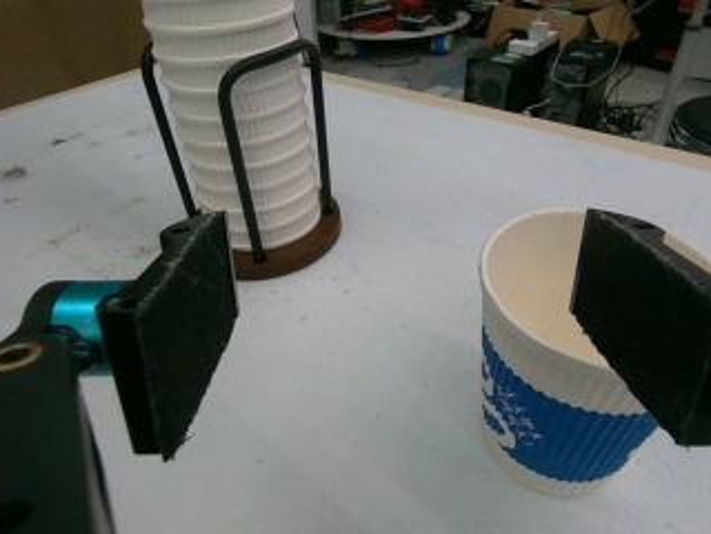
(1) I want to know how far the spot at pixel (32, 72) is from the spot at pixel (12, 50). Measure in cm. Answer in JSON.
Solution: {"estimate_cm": 8}
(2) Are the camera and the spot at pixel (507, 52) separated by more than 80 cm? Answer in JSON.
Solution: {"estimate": true}
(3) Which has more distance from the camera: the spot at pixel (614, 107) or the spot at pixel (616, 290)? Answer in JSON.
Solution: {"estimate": "spot at pixel (614, 107)"}
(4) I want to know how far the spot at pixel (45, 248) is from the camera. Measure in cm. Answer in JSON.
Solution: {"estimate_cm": 34}
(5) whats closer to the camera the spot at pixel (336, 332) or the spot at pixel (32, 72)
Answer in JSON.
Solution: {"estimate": "spot at pixel (336, 332)"}
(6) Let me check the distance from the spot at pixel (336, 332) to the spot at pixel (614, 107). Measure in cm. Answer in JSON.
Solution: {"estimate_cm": 206}
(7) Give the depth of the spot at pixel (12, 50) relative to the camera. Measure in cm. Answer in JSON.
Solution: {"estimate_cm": 163}
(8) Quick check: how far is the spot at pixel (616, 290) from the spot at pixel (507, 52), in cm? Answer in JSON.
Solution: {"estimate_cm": 172}
